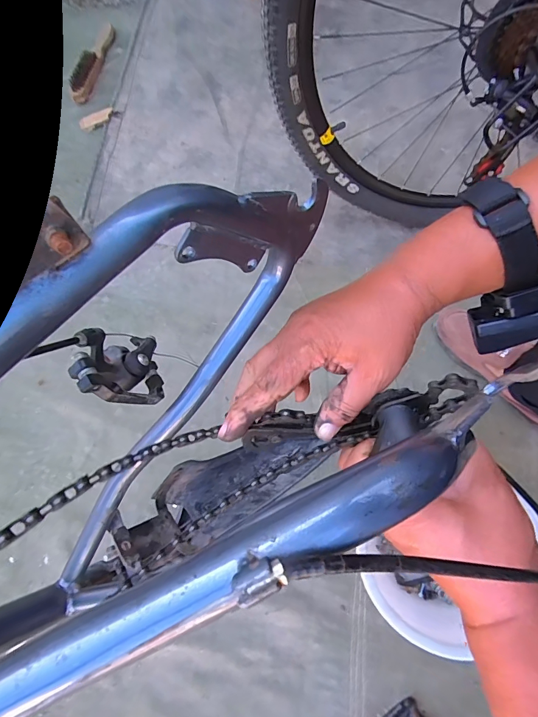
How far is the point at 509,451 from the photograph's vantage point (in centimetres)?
63.5

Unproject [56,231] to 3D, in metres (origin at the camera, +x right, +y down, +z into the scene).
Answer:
(-0.073, -0.044, 0.132)

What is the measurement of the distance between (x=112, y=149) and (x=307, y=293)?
0.572 meters

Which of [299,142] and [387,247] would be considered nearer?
[299,142]

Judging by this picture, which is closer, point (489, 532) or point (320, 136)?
point (489, 532)

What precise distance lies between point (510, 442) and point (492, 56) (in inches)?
21.74

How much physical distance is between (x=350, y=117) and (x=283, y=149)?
0.641 feet

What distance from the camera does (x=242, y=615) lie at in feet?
1.937

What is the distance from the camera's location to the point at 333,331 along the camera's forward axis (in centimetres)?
24.5

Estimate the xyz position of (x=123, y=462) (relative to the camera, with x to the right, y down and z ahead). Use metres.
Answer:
(-0.081, 0.058, 0.212)

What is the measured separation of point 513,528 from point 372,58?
1.082 m

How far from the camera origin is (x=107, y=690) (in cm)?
56.7

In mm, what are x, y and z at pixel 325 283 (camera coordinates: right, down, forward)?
(111, -147, 751)

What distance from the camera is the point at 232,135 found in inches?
34.63

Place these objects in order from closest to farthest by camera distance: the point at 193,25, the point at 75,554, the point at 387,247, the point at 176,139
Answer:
the point at 75,554 → the point at 387,247 → the point at 176,139 → the point at 193,25

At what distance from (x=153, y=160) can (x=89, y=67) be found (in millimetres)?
309

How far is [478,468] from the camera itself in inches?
9.23

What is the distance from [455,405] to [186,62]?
1.073 meters

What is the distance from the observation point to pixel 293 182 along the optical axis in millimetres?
850

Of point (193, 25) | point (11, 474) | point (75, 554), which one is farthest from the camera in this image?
point (193, 25)

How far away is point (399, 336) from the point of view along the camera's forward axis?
0.241m

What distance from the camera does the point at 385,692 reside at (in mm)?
543
